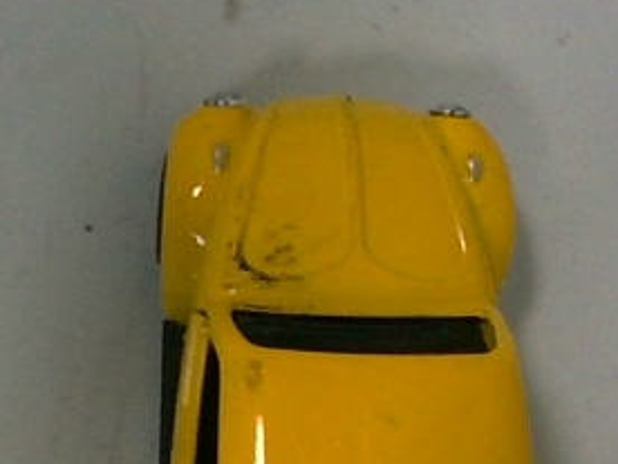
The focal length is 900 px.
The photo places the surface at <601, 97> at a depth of 6.1 inches.
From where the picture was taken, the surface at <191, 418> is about 3.8 inches away.
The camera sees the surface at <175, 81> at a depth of 5.5 inches.
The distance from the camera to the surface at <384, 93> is 5.8 inches.
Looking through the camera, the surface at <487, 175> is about 4.7 inches away.
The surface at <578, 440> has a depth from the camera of 5.4 inches.
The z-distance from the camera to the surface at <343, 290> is 4.0 inches.
